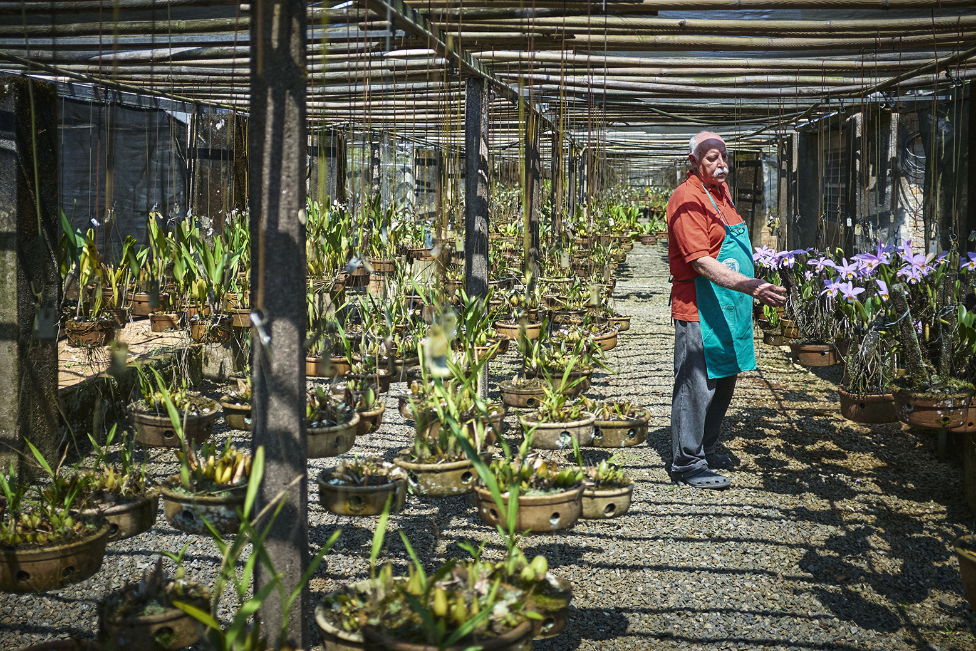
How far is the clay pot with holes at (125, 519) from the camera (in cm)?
228.5
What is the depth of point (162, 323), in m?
4.777
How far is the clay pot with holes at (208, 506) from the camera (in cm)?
204.7
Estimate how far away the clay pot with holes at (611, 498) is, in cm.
245.1
